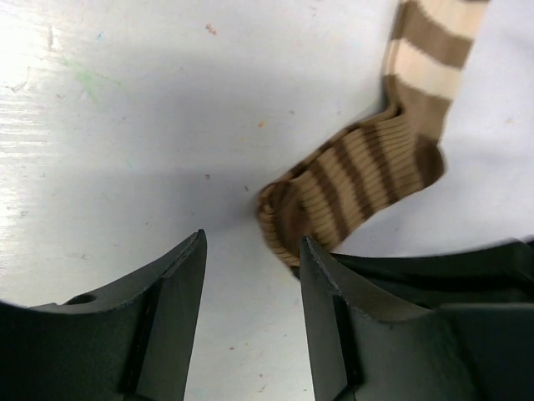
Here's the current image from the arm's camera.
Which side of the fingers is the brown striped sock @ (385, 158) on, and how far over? Right by 9.0 cm.
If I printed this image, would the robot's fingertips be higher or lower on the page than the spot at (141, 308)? Higher.
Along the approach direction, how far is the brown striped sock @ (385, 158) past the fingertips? 9.3 cm.
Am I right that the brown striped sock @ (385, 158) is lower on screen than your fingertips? No.
